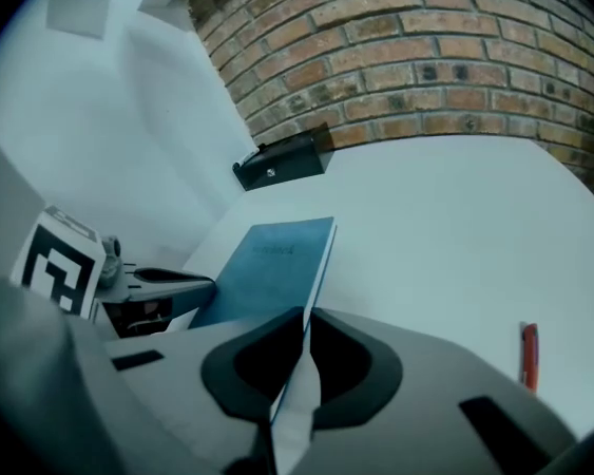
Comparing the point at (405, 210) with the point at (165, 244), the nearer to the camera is the point at (405, 210).
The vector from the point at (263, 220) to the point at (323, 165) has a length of 0.169 metres.
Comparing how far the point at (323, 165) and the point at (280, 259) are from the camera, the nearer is the point at (280, 259).
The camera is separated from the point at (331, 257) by 0.176 metres.
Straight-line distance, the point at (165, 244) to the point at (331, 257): 0.372 metres.
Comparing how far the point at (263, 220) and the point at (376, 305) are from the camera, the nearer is the point at (376, 305).
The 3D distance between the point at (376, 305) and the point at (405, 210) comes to 0.123 metres.
